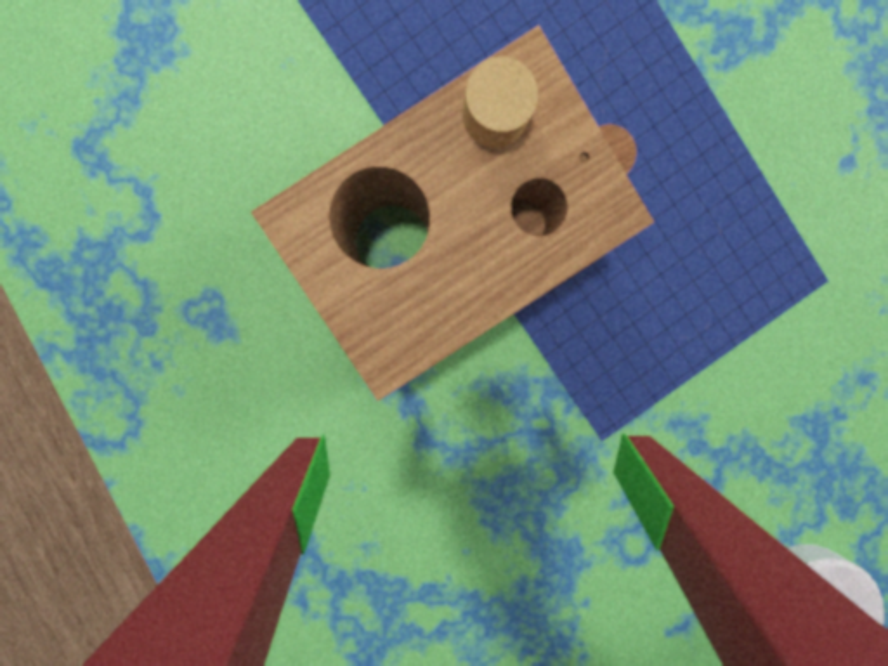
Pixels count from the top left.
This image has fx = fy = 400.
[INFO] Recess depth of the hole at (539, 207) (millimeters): 41
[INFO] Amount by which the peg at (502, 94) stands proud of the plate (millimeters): 20
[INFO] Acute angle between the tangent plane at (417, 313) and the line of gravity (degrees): 90
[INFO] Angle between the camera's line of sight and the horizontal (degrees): 86
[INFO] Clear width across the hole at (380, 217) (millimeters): 51
